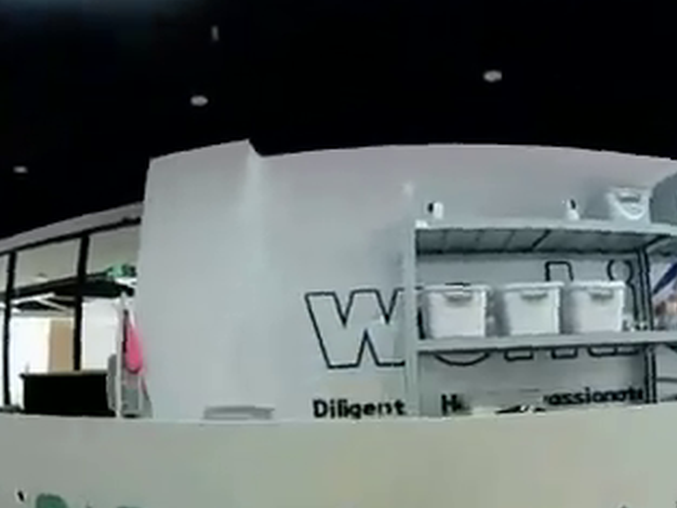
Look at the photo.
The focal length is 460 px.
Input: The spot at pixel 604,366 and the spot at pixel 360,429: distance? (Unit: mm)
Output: Approx. 2713mm.
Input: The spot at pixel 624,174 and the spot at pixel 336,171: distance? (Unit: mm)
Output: Approx. 1889mm.
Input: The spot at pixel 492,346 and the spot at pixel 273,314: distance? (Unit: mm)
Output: Approx. 1316mm.
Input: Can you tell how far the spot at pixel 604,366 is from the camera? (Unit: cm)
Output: Approx. 229.7cm.
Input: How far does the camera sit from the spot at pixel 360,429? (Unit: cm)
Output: Approx. 13.7cm.
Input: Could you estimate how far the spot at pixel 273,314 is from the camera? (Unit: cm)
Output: Approx. 270.7cm.
